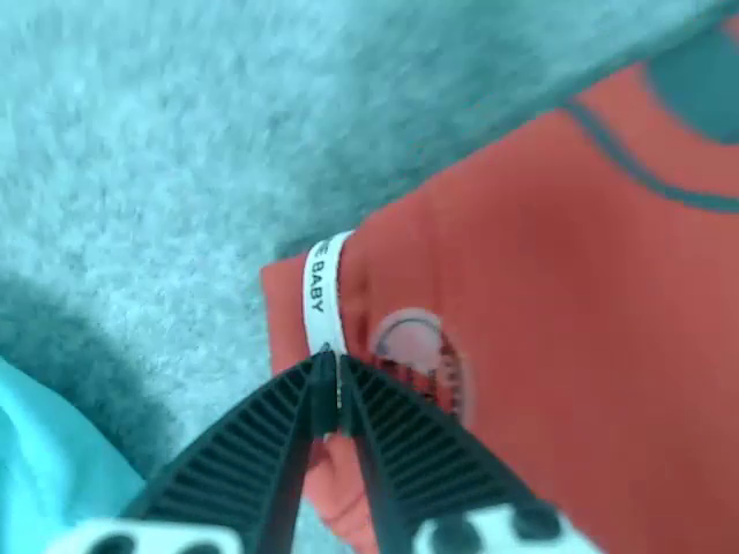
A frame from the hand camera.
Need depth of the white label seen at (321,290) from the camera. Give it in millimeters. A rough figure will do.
Approx. 121 mm.

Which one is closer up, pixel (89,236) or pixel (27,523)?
Pixel (27,523).

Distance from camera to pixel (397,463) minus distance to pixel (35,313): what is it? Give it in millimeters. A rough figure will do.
Approx. -66 mm.

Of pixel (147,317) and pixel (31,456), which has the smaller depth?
Pixel (31,456).

